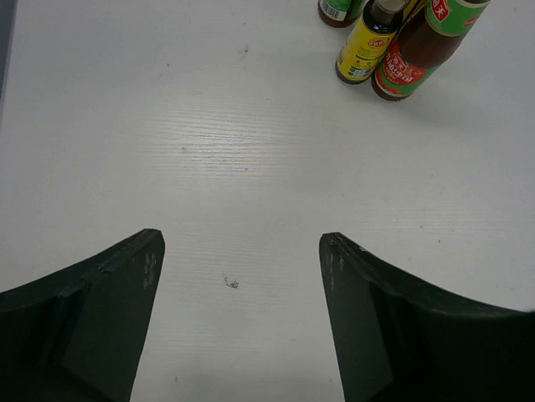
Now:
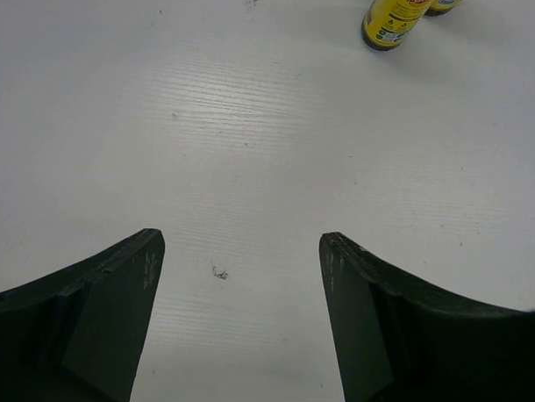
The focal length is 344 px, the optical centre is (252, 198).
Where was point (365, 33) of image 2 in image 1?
[339, 71]
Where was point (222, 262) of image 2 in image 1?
[232, 273]
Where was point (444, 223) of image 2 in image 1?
[422, 224]
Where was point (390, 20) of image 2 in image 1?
[357, 60]
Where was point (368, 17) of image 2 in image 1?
[340, 58]
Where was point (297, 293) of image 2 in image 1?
[301, 296]
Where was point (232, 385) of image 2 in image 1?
[249, 387]
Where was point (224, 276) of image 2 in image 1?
[236, 286]
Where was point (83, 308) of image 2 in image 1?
on the gripper
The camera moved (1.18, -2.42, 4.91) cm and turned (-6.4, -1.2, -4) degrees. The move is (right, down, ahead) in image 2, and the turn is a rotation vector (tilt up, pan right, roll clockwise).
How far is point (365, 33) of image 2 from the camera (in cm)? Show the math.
Same point in image 1: (339, 71)
Lens distortion: small
Without the rotation = (339, 71) rotated by (6.4, 1.2, 4) degrees = (362, 32)
Disparity in x = 362 - 365 = -3 px, too small to triangulate
Estimated depth ≈ 32.4 cm
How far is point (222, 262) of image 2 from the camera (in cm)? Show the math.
Same point in image 1: (232, 273)
Lens distortion: small
Without the rotation = (232, 273) rotated by (6.4, 1.2, 4) degrees = (236, 232)
Disparity in y = 232 - 262 = -30 px
Pixels from centre = 232 - 198 = 34 px
Depth = (focal length * move down - pixels from centre * move ahead) / disparity = (344 * (-2.42) - 34 * 4.91) / (-30) = (-832.48 - 166.94) / (-30) = -999.42 / (-30) = 33.3 cm
